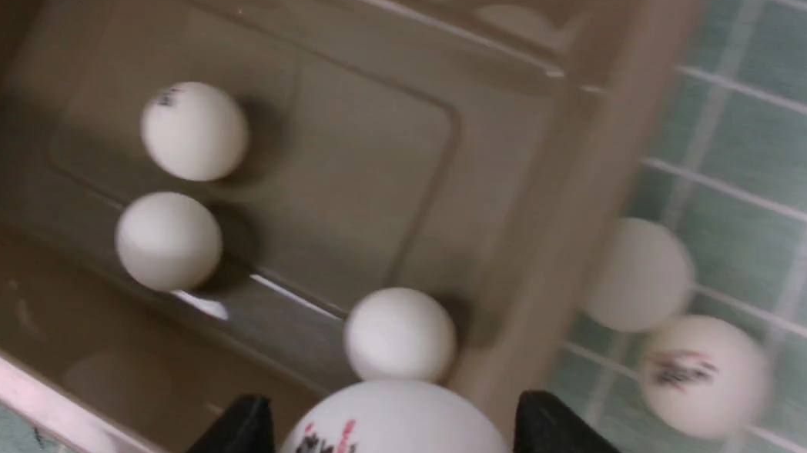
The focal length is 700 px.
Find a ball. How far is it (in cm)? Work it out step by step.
Pixel: (195, 124)
Edges: (141, 131), (248, 131)
Size in pixels = 248 - 141 = 107 px
Actual size ≈ 4.4 cm
Depth = focal length * actual size / size in pixels = 700 * 4.4 / 107 = 28.8 cm
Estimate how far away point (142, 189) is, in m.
0.322
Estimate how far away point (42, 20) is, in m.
0.348
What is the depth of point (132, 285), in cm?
31.4
